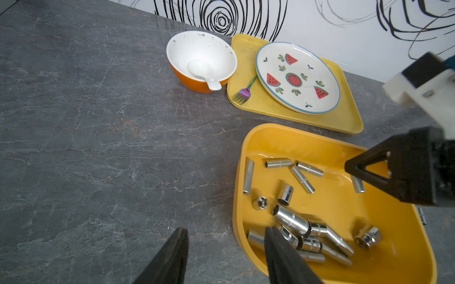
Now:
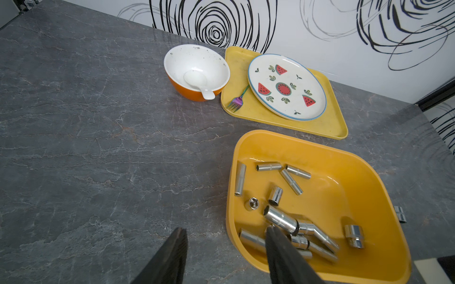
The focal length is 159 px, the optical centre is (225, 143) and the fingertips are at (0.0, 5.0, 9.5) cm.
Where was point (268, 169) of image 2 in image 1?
[277, 166]
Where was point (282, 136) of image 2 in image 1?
[292, 130]
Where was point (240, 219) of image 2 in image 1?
[248, 219]
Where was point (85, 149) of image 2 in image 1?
[85, 143]
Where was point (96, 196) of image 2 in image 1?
[96, 193]
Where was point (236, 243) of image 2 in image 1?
[243, 244]
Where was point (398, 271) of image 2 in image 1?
[422, 277]
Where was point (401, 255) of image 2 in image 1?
[425, 259]
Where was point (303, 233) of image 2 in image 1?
[316, 235]
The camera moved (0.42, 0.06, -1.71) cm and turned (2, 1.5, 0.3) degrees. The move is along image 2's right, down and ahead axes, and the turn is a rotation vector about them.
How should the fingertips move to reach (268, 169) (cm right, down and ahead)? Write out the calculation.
Match in image 1: (277, 166)
Lens distortion: small
With the camera's turn undone = (277, 166) rotated by (-2, -1.5, -0.3) degrees = (273, 171)
Shift in x = 273 − 268 = 5 px, too small to triangulate
Depth by eye ≈ 27.5 cm
Right of the camera ≈ 7.3 cm
Down from the camera ≈ 4.2 cm
From the fingertips = (right, down, depth) − fingertips = (7.3, 4.2, 27.5) − (0.0, 5.0, 9.5) = (7.3, -0.8, 18.0) cm
Between the fingers? no
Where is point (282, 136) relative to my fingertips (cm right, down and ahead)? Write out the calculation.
Match in image 1: (292, 130)
Lens distortion: small
With the camera's turn undone = (292, 130) rotated by (-2, -1.5, -0.3) degrees = (287, 135)
Shift in x = 287 − 282 = 5 px, too small to triangulate
Depth by eye ≈ 24.3 cm
Right of the camera = (x − centre x) × depth ÷ focal length = (282 − 225) × 24.3 ÷ 159 = 8.7 cm
Down from the camera = (y − centre y) × depth ÷ focal length = (136 − 143) × 24.3 ÷ 159 = -1.1 cm
From the fingertips = (right, down, depth) − fingertips = (8.7, -1.1, 24.3) − (0.0, 5.0, 9.5) = (8.7, -6.1, 14.8) cm
Between the fingers? no
